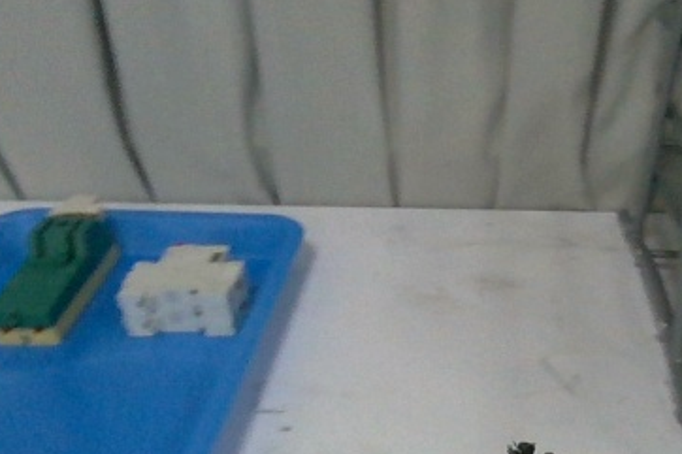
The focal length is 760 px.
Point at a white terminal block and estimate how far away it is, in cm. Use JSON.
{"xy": [193, 291], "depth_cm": 49.8}
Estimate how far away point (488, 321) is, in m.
0.548
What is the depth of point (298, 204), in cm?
67.2
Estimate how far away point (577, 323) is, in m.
0.547
